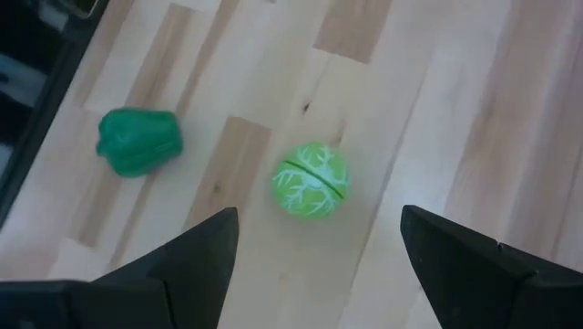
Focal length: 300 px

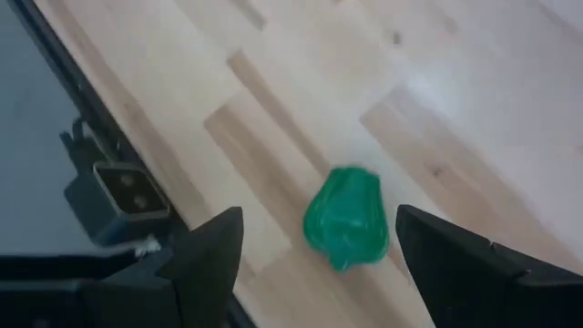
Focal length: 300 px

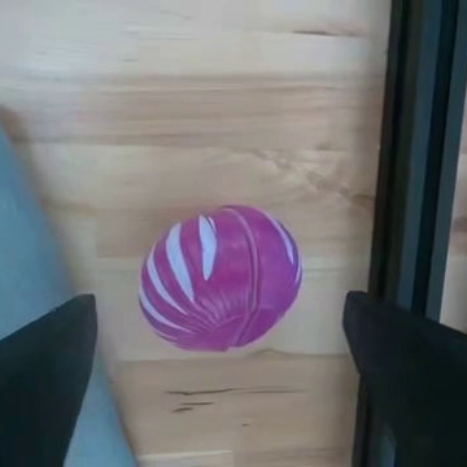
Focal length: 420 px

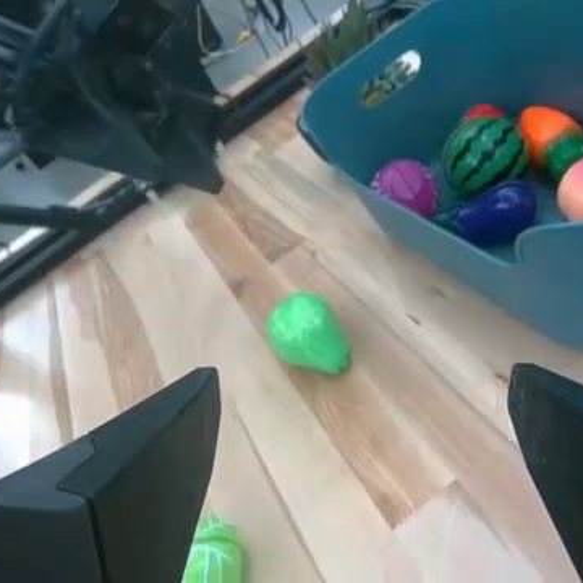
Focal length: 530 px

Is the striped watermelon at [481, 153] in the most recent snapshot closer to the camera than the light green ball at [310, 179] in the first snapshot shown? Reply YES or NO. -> NO.
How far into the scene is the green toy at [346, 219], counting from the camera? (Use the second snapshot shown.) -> Approximately 5.8 in.
